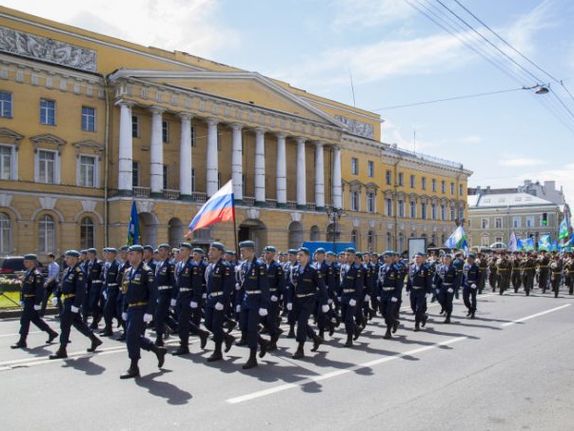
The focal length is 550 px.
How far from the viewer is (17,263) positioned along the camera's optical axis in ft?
83.4

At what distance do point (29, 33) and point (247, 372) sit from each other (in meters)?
31.1

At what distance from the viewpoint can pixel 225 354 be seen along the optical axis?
10408 millimetres

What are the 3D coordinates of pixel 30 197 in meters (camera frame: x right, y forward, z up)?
(-15.07, 32.45, 1.07)

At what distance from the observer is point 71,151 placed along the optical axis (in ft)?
113

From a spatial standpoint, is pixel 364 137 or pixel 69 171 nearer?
pixel 69 171

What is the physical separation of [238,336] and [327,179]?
38.7 metres

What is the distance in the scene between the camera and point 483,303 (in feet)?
69.7

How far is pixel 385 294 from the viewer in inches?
507

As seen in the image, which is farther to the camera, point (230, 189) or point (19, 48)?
point (19, 48)

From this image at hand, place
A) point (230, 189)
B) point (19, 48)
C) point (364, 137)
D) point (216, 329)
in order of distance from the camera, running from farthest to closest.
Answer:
point (364, 137)
point (19, 48)
point (230, 189)
point (216, 329)

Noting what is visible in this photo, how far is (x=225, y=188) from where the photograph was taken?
15.7 m

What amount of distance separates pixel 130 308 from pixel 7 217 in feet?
87.3

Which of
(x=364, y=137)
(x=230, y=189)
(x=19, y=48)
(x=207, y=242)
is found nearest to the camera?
(x=230, y=189)

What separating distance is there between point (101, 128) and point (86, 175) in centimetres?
318

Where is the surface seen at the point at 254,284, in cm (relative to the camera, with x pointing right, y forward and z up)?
(-57, 962, -120)

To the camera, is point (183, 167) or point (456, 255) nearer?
point (456, 255)

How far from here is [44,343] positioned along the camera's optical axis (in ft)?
37.9

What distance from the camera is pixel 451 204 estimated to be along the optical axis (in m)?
73.1

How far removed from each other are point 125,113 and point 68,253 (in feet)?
85.2

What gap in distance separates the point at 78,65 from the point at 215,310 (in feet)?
98.0

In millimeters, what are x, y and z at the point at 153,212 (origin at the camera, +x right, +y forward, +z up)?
(-8800, 36335, 190)

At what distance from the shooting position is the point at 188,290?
10.4 meters
